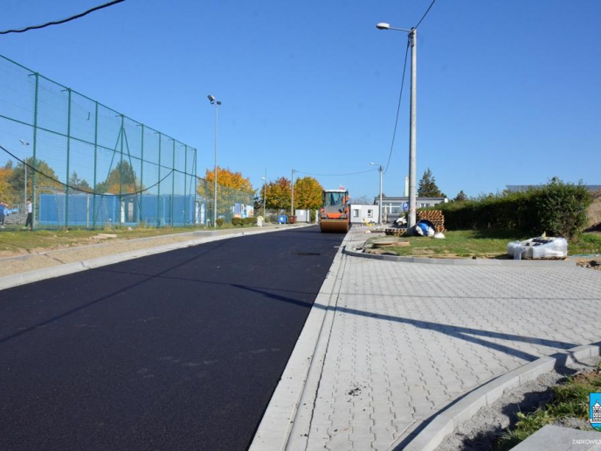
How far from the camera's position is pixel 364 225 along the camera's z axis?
186ft

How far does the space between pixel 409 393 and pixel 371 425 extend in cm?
75

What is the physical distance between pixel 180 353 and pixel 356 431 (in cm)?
274

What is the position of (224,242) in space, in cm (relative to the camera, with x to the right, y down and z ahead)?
(-349, 78, 2384)

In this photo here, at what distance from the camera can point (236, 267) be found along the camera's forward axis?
14178mm

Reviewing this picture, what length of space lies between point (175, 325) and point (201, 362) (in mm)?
1786

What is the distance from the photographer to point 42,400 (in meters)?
4.46

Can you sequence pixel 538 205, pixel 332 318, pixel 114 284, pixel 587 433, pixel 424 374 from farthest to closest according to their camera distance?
pixel 538 205
pixel 114 284
pixel 332 318
pixel 424 374
pixel 587 433

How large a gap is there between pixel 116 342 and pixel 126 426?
2.57m

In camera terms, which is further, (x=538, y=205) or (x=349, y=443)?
(x=538, y=205)

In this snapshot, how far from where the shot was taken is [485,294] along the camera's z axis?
9612 mm

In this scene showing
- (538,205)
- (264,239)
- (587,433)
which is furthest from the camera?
(264,239)

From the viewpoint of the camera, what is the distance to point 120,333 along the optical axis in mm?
6793

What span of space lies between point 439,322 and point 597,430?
3.97m

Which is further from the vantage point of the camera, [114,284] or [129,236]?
[129,236]

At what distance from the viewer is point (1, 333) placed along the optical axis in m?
6.70

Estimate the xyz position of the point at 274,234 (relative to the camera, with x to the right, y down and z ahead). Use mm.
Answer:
(-1573, 562, 31908)

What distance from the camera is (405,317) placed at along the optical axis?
7.84m

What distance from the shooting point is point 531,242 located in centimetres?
1446

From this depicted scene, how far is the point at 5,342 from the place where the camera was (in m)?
6.29

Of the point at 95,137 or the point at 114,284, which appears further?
the point at 95,137

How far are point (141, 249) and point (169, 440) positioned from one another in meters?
14.8

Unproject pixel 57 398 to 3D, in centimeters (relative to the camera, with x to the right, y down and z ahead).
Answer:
(-211, 150, 452)
